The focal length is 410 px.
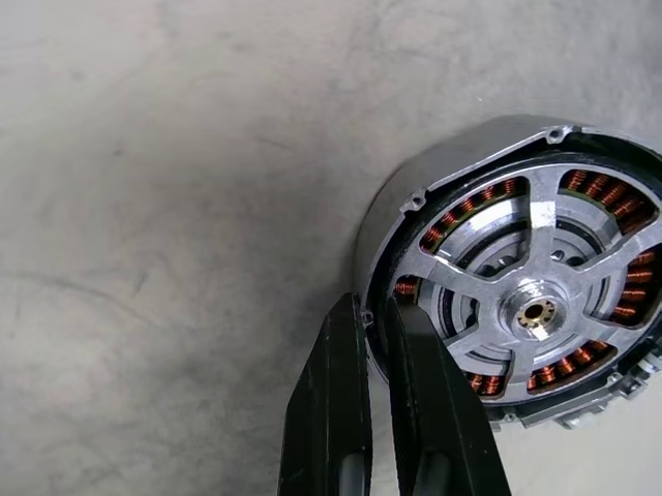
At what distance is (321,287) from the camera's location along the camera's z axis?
0.352 feet

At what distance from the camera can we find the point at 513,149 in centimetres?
8.9

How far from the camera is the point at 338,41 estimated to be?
0.091 m

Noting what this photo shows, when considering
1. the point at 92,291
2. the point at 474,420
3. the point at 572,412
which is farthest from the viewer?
the point at 572,412

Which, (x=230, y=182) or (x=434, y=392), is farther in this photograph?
(x=230, y=182)

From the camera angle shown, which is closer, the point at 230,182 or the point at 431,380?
the point at 431,380

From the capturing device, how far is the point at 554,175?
88mm

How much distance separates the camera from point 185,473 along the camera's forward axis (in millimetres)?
112

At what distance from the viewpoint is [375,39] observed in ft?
0.308

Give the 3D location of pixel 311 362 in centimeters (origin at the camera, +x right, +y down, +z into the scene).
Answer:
(-0.2, 2.1, 7.4)

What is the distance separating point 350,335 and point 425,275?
1.27 inches

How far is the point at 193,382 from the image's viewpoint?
10.4 cm

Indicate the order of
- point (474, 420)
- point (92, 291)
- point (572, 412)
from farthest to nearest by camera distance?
point (572, 412) > point (92, 291) > point (474, 420)

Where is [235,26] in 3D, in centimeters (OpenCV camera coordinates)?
(-1.8, -4.5, 8.2)

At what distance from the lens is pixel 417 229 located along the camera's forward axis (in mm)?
103

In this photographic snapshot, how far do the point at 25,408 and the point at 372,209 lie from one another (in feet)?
0.307

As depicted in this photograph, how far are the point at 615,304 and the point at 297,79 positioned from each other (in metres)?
0.101

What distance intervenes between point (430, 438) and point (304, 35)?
8.2 centimetres

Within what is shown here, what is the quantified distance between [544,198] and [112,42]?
3.70 inches

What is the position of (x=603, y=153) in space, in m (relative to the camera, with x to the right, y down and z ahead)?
(0.065, -0.022, 0.094)

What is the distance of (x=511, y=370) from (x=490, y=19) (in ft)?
0.304

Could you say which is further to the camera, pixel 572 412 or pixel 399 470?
pixel 572 412

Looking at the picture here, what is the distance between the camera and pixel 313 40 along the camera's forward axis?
0.291ft
